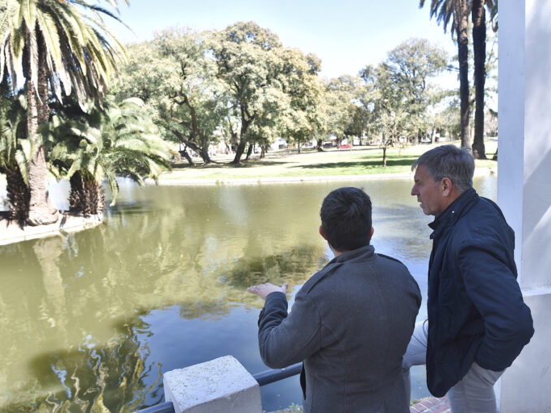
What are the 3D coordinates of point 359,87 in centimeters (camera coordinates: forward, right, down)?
(6149, 1199, -1700)

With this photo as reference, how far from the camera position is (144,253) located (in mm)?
11320

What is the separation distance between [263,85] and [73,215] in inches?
977

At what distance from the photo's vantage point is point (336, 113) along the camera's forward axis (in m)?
54.4

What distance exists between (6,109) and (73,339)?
11.6 metres

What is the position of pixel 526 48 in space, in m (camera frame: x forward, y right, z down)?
(2.45, 1.42, -0.90)

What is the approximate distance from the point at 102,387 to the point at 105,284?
408cm

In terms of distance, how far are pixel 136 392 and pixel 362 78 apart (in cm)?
6349

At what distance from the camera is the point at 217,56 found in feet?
126

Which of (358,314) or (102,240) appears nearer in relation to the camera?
(358,314)

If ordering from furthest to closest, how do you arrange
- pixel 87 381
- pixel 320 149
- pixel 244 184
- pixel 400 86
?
pixel 320 149, pixel 400 86, pixel 244 184, pixel 87 381

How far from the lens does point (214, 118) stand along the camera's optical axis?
40286 mm

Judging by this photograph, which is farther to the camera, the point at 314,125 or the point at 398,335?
the point at 314,125

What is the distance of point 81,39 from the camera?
12996mm

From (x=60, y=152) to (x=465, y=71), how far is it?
25934 millimetres

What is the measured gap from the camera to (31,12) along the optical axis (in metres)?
12.2

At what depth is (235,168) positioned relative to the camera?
37.4 meters

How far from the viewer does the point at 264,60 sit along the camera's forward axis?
120ft

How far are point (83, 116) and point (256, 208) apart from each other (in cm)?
749

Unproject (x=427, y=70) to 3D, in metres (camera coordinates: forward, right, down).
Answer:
(48.89, 17.22, -15.43)

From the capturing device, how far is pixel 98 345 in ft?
20.7

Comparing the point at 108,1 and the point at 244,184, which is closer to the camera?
the point at 108,1

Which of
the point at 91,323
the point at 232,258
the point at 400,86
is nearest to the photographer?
the point at 91,323
